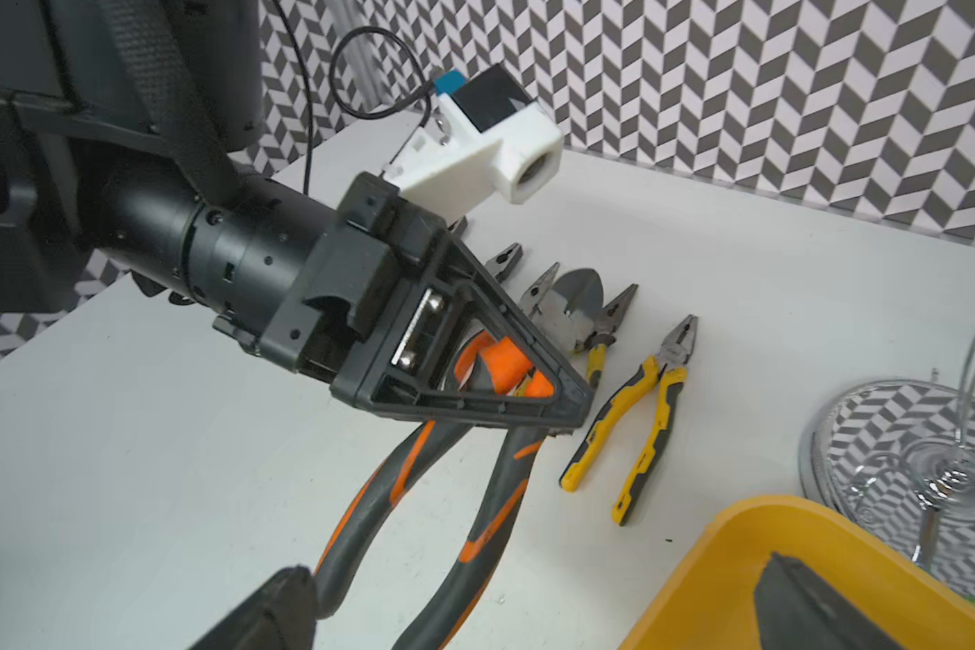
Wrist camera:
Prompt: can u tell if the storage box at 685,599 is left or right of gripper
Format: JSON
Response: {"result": "right"}

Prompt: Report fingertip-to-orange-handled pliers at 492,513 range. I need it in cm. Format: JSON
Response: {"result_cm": 7.0}

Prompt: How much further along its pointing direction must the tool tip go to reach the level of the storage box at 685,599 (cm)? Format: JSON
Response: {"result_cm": 9.5}

